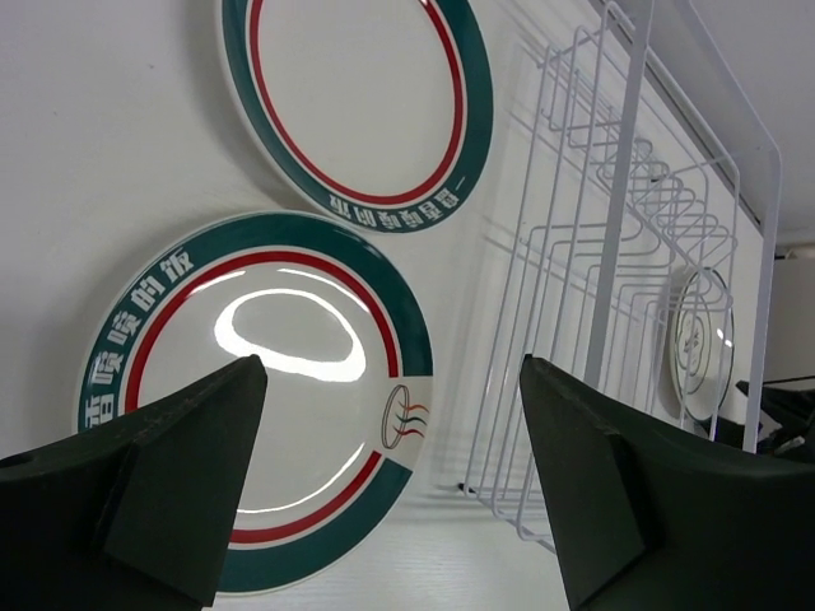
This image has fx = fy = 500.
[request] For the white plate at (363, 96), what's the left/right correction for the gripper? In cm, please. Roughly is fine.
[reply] Left: 2 cm
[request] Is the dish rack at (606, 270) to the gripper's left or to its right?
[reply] Right
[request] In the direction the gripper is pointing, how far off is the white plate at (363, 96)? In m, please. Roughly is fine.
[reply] Around 0.22 m
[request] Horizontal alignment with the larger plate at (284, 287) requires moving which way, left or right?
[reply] Left
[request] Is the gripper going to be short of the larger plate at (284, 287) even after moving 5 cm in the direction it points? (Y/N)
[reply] Y
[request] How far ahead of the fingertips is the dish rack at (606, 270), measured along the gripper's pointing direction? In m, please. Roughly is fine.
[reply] Around 0.12 m
